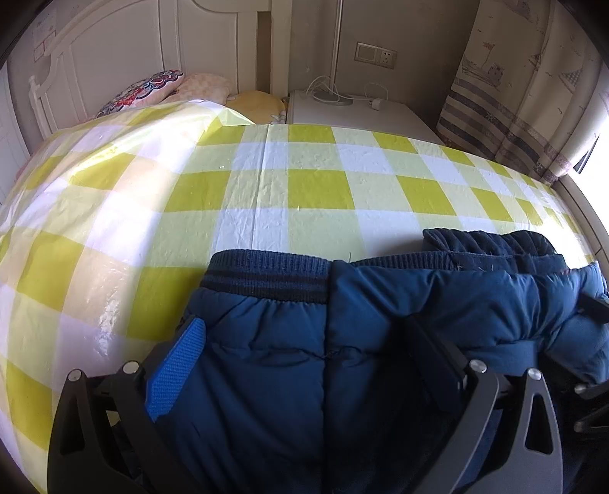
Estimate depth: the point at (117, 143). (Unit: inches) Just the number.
6.8
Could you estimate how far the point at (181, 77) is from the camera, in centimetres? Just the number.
57.8
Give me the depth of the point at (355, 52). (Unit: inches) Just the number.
26.7
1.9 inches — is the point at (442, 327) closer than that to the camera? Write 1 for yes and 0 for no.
0
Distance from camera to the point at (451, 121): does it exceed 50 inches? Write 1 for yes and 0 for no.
0
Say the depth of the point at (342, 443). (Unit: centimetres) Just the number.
7.3
